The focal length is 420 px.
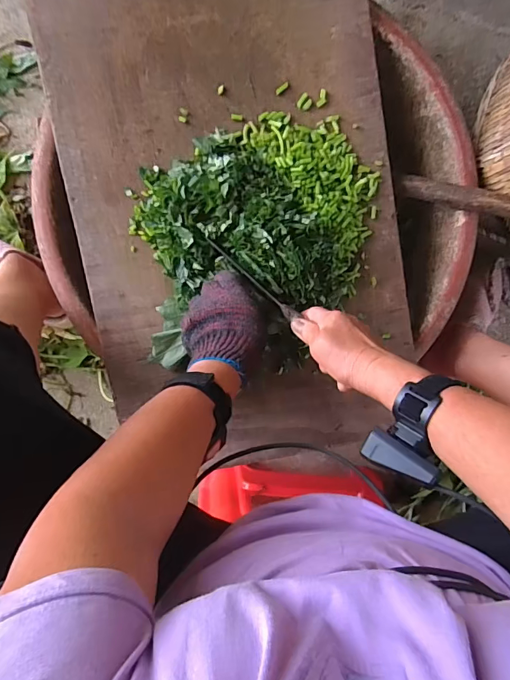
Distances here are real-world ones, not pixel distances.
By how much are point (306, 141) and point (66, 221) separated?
1.108ft

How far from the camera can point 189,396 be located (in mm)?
397

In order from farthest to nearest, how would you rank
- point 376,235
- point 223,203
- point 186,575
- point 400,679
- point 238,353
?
1. point 376,235
2. point 223,203
3. point 238,353
4. point 186,575
5. point 400,679

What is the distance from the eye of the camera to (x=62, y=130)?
0.59 meters

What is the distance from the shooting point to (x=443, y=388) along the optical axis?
0.35m

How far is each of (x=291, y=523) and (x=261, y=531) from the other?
1.08 inches

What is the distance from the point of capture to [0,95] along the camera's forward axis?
77.5 cm

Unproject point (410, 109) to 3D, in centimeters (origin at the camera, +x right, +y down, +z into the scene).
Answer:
(23.8, -34.7, 67.5)

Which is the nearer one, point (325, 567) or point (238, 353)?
point (325, 567)

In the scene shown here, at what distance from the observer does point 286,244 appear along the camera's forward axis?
1.759 feet

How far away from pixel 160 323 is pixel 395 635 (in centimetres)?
48.4

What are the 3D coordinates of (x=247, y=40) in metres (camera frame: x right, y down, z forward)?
(-0.009, -0.388, 0.599)

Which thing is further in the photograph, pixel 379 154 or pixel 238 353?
pixel 379 154

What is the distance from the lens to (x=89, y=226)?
594 millimetres

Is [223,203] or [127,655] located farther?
[223,203]

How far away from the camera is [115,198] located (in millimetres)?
594

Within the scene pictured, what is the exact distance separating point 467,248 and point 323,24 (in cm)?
36.0

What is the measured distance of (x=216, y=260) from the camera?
564 mm

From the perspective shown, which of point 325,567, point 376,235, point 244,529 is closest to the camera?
point 325,567

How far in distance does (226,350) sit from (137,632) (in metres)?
0.31

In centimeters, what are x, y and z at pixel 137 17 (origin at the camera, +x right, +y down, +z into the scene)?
(-14.8, -40.8, 59.6)

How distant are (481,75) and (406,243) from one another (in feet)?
1.12

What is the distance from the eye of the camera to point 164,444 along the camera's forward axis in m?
0.33
